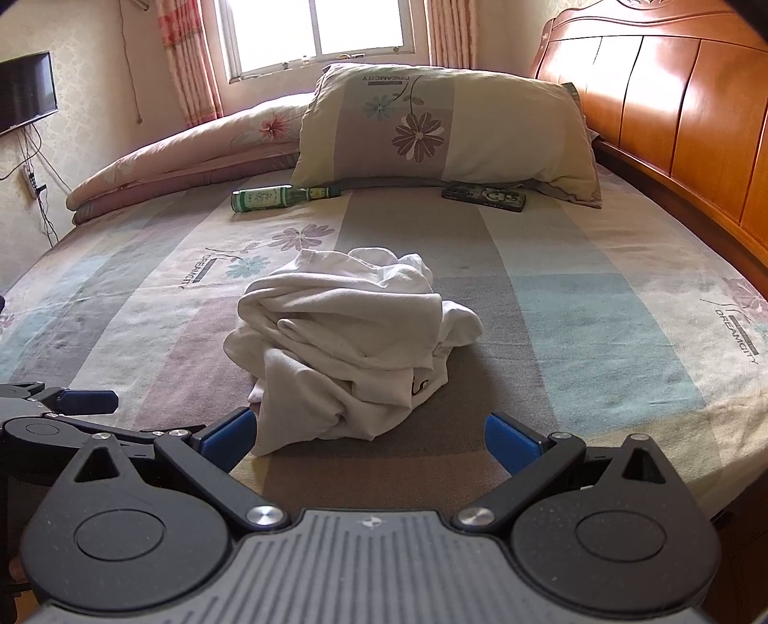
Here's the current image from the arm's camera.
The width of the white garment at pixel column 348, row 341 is 22.1 cm.
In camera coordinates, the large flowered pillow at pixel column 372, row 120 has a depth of 65.7 cm.
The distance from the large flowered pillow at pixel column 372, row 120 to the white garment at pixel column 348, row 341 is 59.5 cm.
